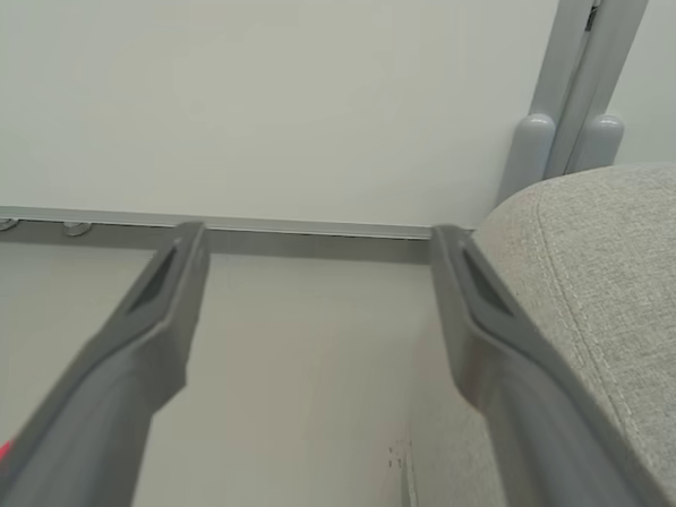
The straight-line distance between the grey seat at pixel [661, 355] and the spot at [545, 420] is 0.180 m.
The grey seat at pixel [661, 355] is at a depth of 0.221 m.
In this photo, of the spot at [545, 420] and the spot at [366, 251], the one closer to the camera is the spot at [545, 420].
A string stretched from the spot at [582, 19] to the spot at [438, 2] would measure 0.135 m.
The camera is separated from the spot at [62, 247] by 0.760 m.
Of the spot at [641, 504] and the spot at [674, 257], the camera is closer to the spot at [641, 504].
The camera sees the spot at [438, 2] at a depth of 0.516 m.
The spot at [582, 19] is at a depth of 0.523 m.
